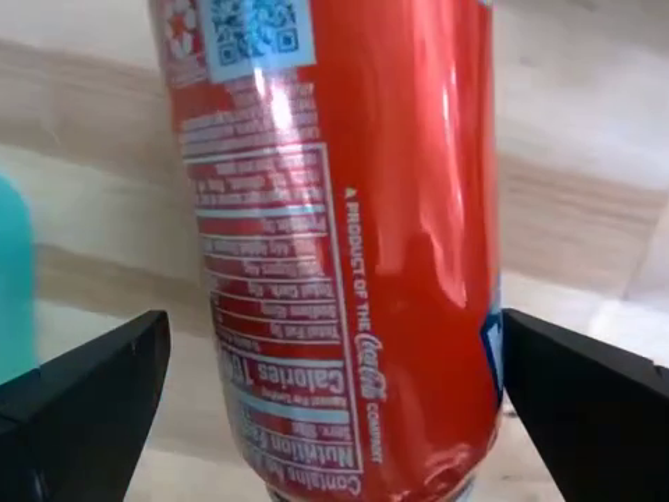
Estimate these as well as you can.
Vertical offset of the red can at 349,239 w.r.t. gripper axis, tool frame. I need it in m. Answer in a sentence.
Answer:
The tool-frame vertical offset from the gripper line to the red can at 349,239 comes out to 0.032 meters up.
